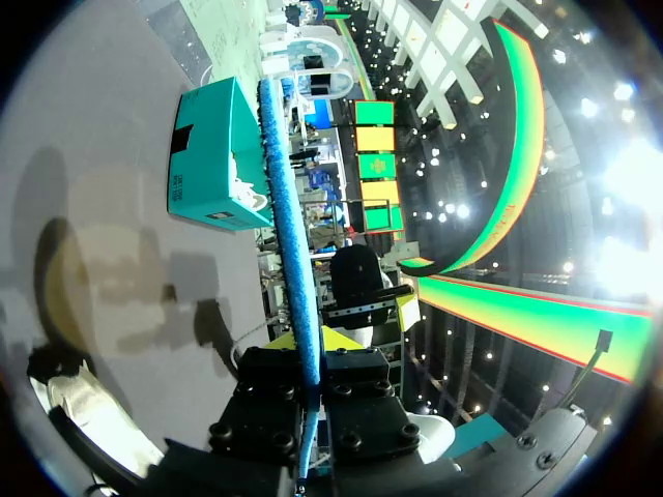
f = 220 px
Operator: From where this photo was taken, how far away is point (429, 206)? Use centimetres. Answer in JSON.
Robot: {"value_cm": 581.4}
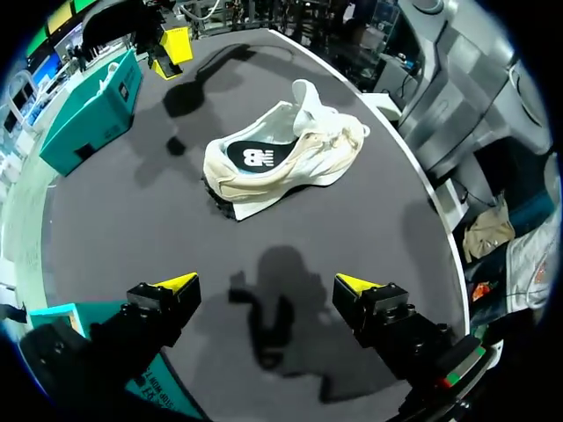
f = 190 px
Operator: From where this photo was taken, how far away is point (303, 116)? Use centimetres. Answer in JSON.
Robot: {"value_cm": 18.7}
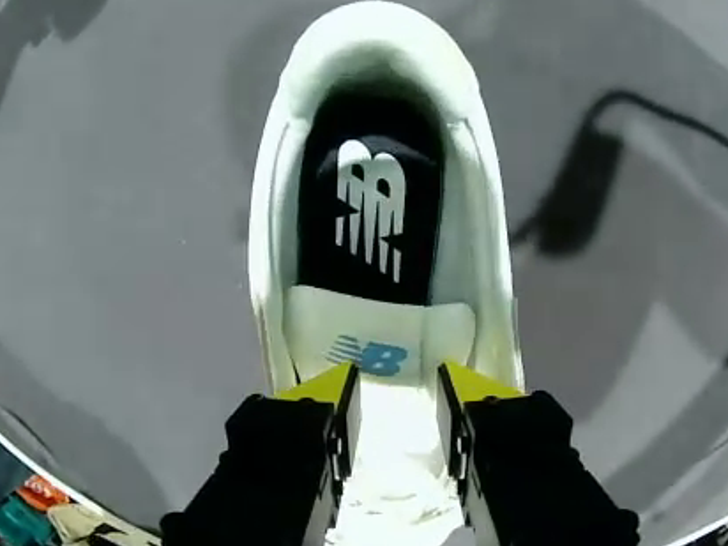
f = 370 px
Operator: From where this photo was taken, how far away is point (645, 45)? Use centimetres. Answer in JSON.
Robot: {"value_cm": 15.9}
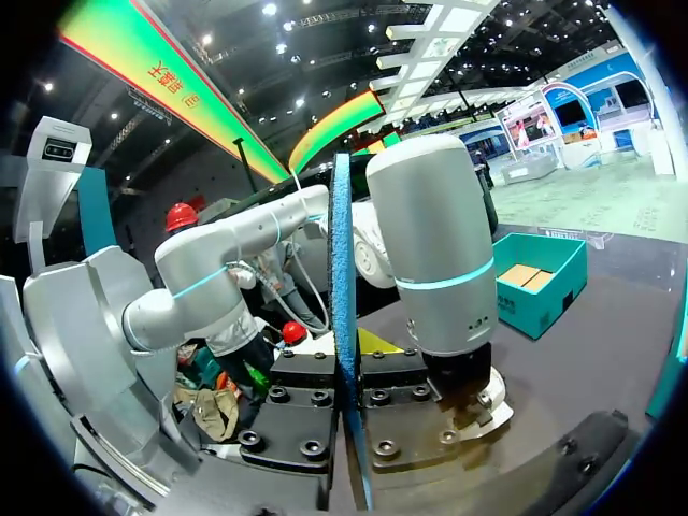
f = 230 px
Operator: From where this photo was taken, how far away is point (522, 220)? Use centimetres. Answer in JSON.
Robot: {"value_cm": 297.2}
